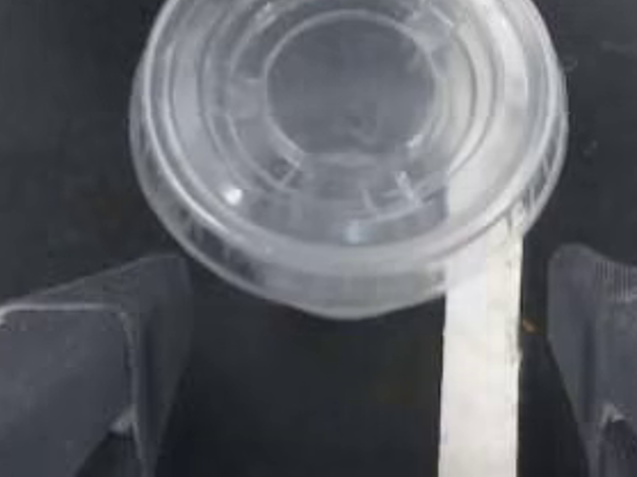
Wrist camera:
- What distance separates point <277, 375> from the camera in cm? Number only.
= 17.3
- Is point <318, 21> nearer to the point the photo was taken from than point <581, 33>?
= Yes
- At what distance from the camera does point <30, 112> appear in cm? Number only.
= 18.7
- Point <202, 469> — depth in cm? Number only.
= 16.9
